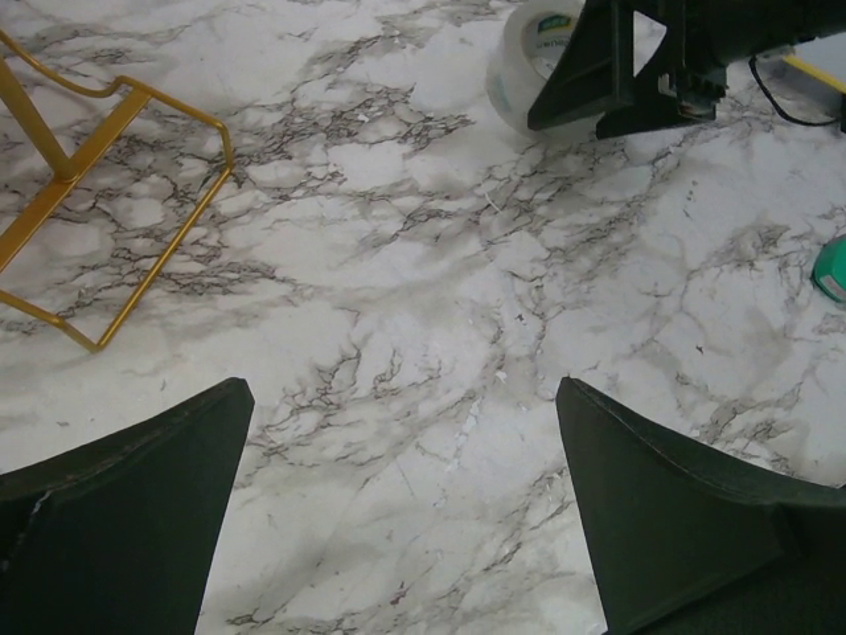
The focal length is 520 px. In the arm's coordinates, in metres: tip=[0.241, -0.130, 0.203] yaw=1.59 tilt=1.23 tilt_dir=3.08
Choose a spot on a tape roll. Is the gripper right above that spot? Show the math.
Tape roll: pixel (538, 27)
Spot straight below the gripper: (347, 456)
Offset right in the picture ≈ 0.129 m
Offset up in the picture ≈ 0.330 m
Picture right, in the arm's axes = (cos(yaw), sin(yaw)) = (cos(1.59), sin(1.59)) = (-0.019, 1.000)
Picture up, in the arm's axes = (-sin(yaw), cos(yaw)) = (-1.000, -0.019)
Move = offset right · picture right + offset up · picture up = 0.129 · (-0.019, 1.000) + 0.330 · (-1.000, -0.019) = (-0.332, 0.123) m
Goal = tip + move = (0.241, -0.130) + (-0.332, 0.123) = (-0.091, -0.007) m
Distance to move = √((-0.332)² + 0.123²) = 0.354 m
Lined up (within 0.02 m)? 0.354 ≥ 0.02, so no
